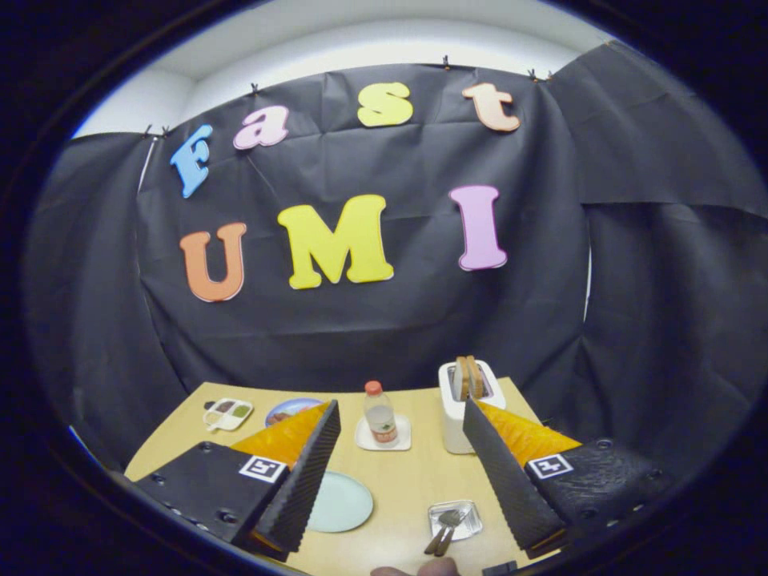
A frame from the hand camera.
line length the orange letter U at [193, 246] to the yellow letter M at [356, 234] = 0.65 meters.
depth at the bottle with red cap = 0.46 meters.
